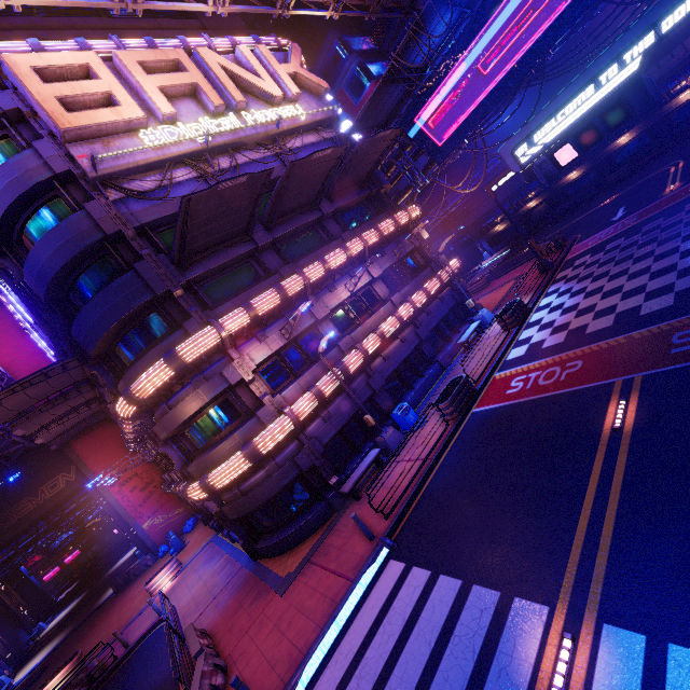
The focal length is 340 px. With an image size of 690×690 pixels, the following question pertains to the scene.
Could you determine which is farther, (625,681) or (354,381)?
(354,381)

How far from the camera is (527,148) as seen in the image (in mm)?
9352

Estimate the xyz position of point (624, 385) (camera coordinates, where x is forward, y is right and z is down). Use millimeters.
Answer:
(9781, 7932, 1146)

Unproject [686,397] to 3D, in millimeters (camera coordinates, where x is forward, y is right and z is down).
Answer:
(8086, 7997, 1226)

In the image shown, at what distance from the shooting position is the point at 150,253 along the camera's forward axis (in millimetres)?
14148

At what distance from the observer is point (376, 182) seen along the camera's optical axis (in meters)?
23.0

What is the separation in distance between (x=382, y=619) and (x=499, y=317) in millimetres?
15236

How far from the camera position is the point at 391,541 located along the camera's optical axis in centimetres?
1071

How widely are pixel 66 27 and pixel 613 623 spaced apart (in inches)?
1228

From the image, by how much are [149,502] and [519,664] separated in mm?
33534

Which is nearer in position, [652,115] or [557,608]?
[557,608]

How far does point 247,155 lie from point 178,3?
7.84 m

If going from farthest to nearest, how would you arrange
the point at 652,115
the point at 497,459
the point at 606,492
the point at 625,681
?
1. the point at 652,115
2. the point at 497,459
3. the point at 606,492
4. the point at 625,681

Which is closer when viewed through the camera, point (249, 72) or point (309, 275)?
point (309, 275)

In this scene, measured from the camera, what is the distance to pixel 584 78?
313 inches

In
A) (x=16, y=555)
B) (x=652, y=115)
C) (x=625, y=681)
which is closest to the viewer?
(x=625, y=681)

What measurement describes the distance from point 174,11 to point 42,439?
2979 centimetres

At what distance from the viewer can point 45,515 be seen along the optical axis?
3131 cm

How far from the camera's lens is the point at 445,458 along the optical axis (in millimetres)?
12852

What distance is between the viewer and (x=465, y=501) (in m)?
10.2

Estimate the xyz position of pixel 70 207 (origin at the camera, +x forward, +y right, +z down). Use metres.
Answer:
(14.06, -11.18, -5.60)

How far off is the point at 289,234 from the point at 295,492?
42.7 feet

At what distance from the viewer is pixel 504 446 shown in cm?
1112
